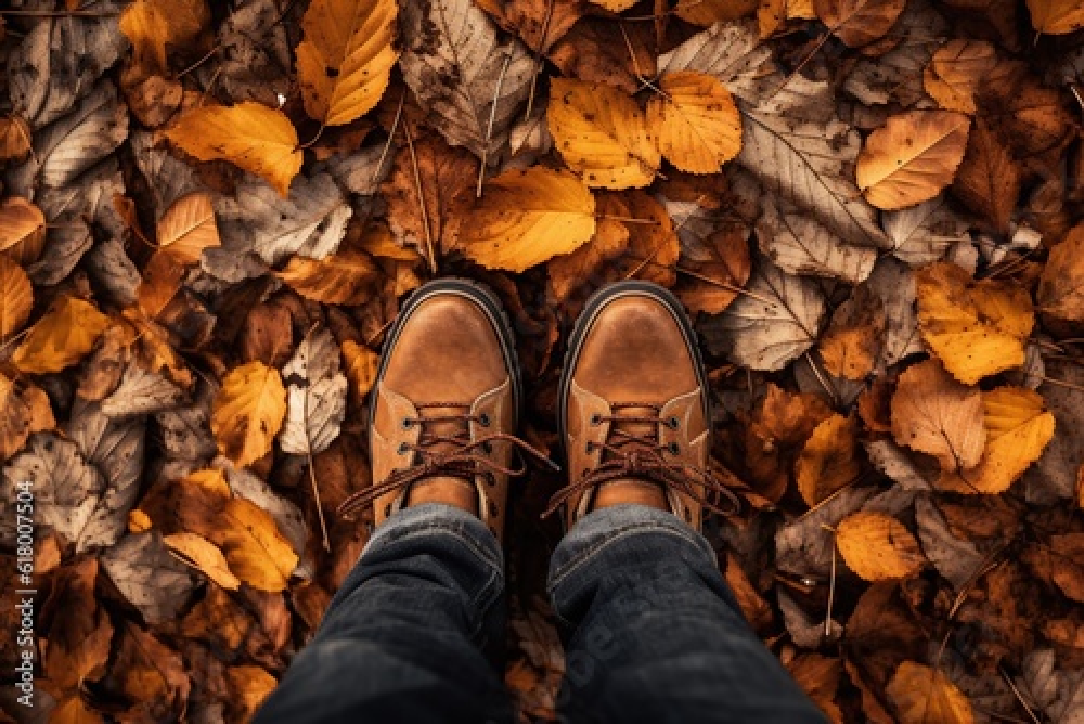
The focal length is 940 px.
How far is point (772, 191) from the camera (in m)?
0.694
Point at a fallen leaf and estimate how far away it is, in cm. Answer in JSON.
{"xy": [527, 220], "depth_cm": 69.0}
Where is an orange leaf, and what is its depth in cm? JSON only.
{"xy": [243, 139], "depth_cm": 68.4}
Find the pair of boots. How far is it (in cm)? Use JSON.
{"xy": [597, 406], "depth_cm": 73.1}
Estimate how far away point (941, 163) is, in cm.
66.6
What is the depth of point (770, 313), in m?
0.706
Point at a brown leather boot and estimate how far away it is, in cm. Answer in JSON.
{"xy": [445, 406], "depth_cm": 74.3}
